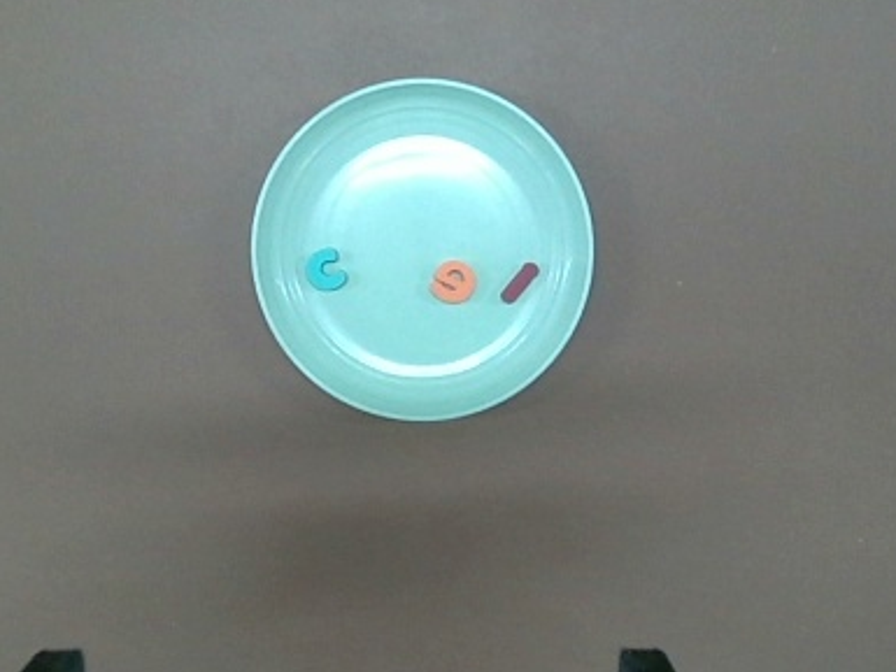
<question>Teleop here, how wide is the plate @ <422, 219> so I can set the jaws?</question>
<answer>19.6cm</answer>
